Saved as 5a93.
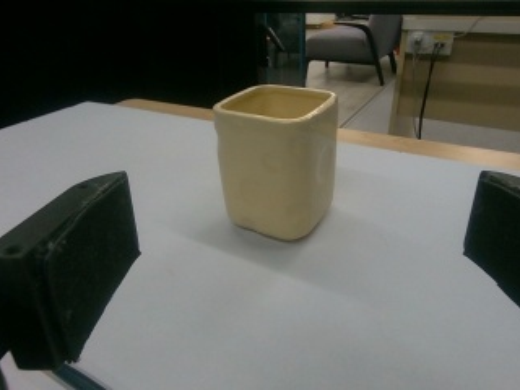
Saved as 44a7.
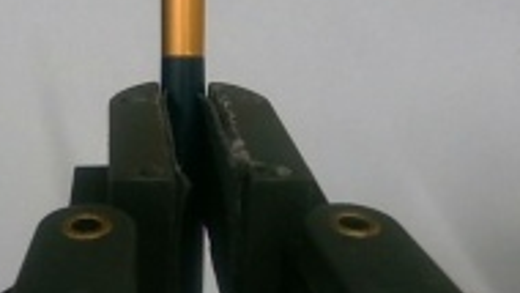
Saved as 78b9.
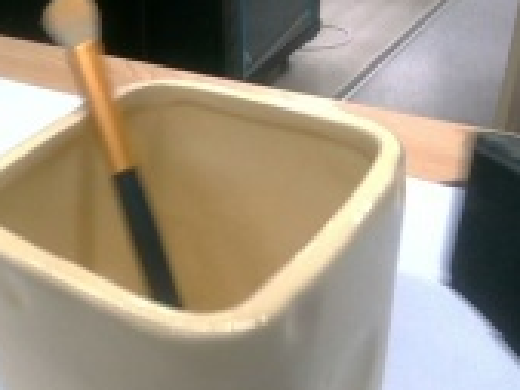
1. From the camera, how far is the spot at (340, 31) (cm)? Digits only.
235.8
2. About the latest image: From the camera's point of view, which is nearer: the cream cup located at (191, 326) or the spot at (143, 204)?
cream cup located at (191, 326)
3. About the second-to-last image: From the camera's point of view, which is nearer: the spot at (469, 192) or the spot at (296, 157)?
spot at (296, 157)
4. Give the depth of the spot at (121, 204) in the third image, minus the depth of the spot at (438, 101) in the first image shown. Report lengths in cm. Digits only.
-126.1
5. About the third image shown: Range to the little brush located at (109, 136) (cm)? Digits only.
17.0
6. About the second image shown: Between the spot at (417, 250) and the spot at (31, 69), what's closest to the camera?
spot at (417, 250)
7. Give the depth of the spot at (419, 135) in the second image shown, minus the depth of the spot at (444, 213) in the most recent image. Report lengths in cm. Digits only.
-7.7
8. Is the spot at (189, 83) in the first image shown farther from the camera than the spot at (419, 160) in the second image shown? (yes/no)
Yes
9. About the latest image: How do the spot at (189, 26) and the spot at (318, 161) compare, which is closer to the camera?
spot at (318, 161)
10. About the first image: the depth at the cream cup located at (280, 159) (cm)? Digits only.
25.7
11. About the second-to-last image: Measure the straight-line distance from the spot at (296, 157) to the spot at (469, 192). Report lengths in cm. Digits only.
15.3
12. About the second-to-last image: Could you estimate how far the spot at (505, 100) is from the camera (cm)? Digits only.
24.9
